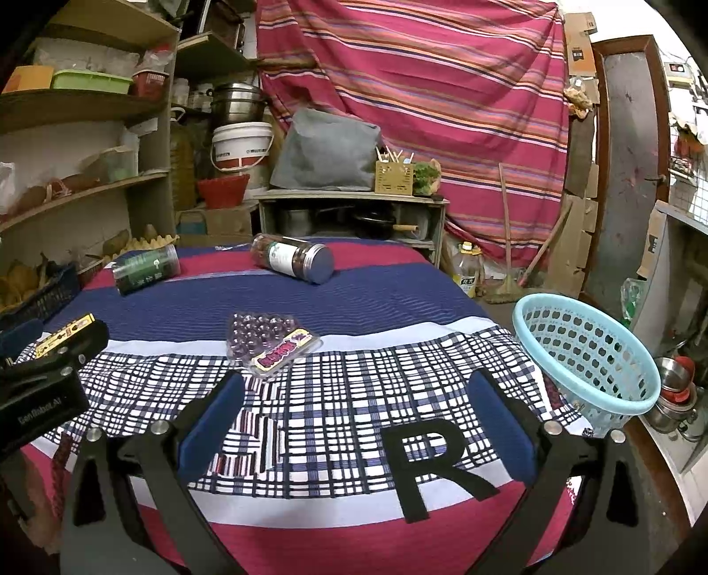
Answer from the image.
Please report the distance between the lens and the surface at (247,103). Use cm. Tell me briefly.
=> Looking through the camera, the surface at (247,103) is about 97.3 centimeters away.
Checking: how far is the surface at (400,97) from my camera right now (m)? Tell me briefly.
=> Looking through the camera, the surface at (400,97) is about 1.120 meters away.
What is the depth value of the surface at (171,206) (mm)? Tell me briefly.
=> From where the picture was taken, the surface at (171,206) is about 840 millimeters away.
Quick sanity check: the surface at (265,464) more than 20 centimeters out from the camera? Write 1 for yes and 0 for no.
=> 0
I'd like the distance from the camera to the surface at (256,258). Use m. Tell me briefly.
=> The distance from the camera to the surface at (256,258) is 0.439 meters.
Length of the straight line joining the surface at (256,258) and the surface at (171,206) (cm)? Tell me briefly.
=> The 3D distance between the surface at (256,258) and the surface at (171,206) comes to 72.9 centimeters.
